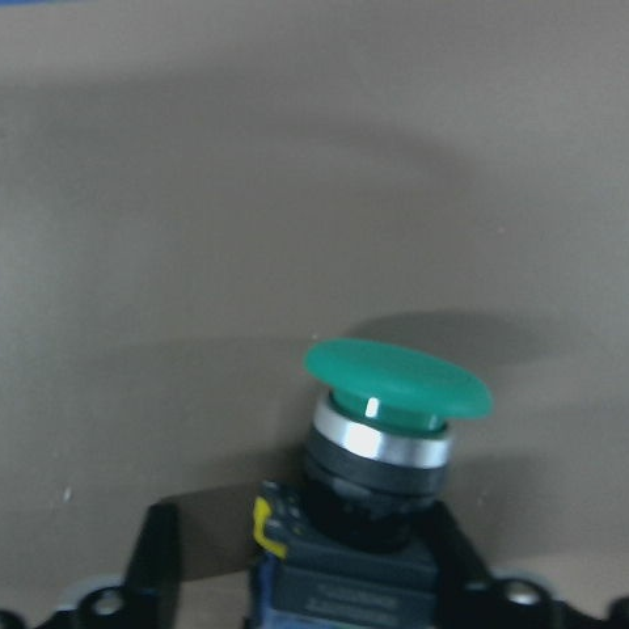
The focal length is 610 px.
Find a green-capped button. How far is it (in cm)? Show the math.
Pixel: (395, 387)
Endpoints: (310, 371), (491, 407)
Apparent size = √((491 - 310)² + (407 - 371)²) = 185 px
Actual size ≈ 3.8 cm
Depth = focal length · actual size / apparent size = 610 · 3.8 / 185 = 12.5 cm
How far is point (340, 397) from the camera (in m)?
0.128
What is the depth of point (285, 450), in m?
0.149
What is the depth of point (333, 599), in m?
0.120
